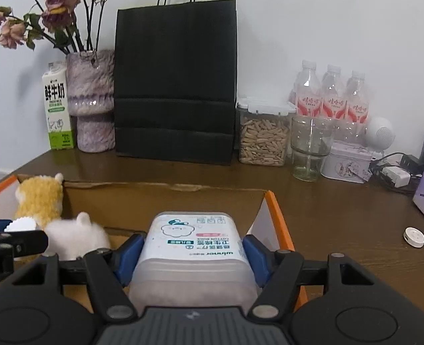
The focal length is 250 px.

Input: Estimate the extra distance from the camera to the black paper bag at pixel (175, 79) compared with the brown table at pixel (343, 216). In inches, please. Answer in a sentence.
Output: From the viewpoint, the black paper bag at pixel (175, 79) is farther than the brown table at pixel (343, 216) by approximately 4.5in.
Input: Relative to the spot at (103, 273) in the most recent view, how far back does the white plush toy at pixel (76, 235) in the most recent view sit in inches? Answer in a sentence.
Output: The depth of the white plush toy at pixel (76, 235) in the most recent view minus the depth of the spot at (103, 273) in the most recent view comes out to 5.3in.
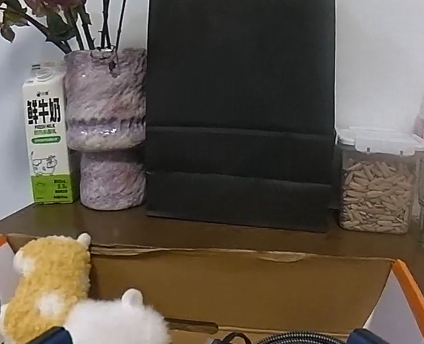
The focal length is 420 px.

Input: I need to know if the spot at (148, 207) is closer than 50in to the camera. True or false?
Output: true
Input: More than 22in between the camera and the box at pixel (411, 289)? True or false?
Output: false
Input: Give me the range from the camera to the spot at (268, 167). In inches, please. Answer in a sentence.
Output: Seen from the camera, the spot at (268, 167) lies at a depth of 21.2in.
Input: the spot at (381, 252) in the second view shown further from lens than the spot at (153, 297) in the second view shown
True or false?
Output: true
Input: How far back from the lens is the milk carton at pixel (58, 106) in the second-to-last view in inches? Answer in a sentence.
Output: The milk carton at pixel (58, 106) in the second-to-last view is at a depth of 20.6in.
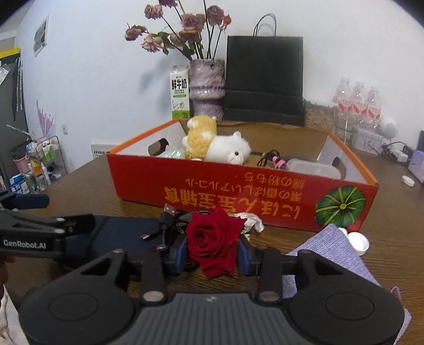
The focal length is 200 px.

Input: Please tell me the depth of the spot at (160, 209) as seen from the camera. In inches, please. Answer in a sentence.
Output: Looking through the camera, the spot at (160, 209) is about 9.8in away.
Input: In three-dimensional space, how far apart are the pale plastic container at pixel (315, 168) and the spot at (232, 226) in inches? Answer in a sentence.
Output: The distance of the pale plastic container at pixel (315, 168) from the spot at (232, 226) is about 5.7in.
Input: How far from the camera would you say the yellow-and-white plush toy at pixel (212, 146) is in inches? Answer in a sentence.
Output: Looking through the camera, the yellow-and-white plush toy at pixel (212, 146) is about 13.2in away.
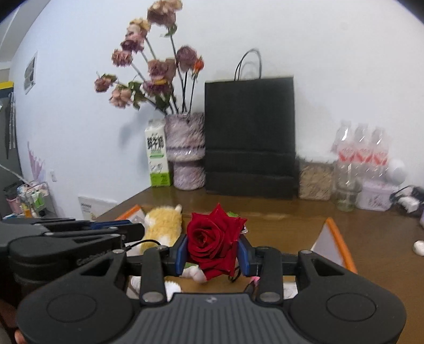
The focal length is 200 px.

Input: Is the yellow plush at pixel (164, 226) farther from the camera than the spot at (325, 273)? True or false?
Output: true
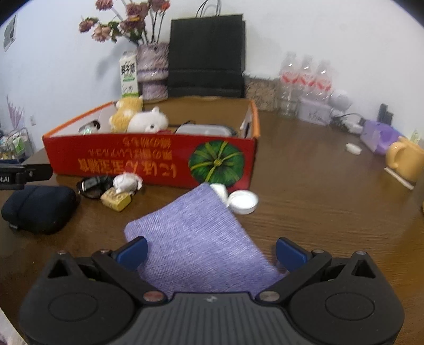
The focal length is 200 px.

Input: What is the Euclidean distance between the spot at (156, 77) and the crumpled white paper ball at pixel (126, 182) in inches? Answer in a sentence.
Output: From the spot at (156, 77) to the crumpled white paper ball at pixel (126, 182) it is 22.2in.
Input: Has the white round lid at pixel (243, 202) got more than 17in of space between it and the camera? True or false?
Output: false
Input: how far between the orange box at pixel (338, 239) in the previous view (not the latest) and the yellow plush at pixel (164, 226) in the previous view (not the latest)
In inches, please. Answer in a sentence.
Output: The orange box at pixel (338, 239) in the previous view (not the latest) and the yellow plush at pixel (164, 226) in the previous view (not the latest) are 9.6in apart.
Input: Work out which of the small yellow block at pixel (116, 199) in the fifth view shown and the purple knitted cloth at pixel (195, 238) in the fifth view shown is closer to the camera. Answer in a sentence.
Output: Of the small yellow block at pixel (116, 199) in the fifth view shown and the purple knitted cloth at pixel (195, 238) in the fifth view shown, the camera is closer to the purple knitted cloth.
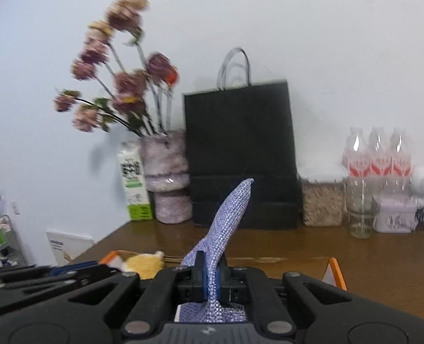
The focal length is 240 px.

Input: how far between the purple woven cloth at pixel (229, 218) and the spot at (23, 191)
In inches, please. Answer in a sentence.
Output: distance from the purple woven cloth at pixel (229, 218) to the spot at (23, 191) is roughly 58.0in
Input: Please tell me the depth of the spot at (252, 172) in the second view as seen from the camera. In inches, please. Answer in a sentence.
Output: Looking through the camera, the spot at (252, 172) in the second view is about 21.5in away.
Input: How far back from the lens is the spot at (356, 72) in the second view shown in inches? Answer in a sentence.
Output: The distance from the camera to the spot at (356, 72) in the second view shown is 23.2in.
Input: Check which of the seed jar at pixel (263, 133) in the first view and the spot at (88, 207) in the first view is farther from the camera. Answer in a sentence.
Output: Out of the seed jar at pixel (263, 133) in the first view and the spot at (88, 207) in the first view, the one further from the camera is the seed jar at pixel (263, 133) in the first view.
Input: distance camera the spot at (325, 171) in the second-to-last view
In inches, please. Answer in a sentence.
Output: The estimated depth of the spot at (325, 171) in the second-to-last view from the camera is 11.1in.
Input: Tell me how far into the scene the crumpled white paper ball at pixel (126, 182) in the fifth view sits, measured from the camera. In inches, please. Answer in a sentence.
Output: The range from the camera to the crumpled white paper ball at pixel (126, 182) in the fifth view is 8.2in.
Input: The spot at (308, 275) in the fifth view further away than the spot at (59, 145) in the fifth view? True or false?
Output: false
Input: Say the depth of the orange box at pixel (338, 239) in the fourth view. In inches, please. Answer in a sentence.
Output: By my estimate, the orange box at pixel (338, 239) in the fourth view is 8.1in from the camera.
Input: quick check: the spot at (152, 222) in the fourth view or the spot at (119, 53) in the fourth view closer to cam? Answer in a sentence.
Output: Measured from the camera, the closer of the spot at (152, 222) in the fourth view and the spot at (119, 53) in the fourth view is the spot at (152, 222) in the fourth view.
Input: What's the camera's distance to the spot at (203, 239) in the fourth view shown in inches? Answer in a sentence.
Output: The camera sees the spot at (203, 239) in the fourth view shown at a depth of 5.2in.
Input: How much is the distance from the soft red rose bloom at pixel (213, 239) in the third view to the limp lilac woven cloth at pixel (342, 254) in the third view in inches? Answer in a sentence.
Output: The limp lilac woven cloth at pixel (342, 254) in the third view lies at a distance from the soft red rose bloom at pixel (213, 239) in the third view of about 4.9in.
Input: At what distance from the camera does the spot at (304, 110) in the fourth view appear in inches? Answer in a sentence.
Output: From the lens, the spot at (304, 110) in the fourth view is about 21.3in away.
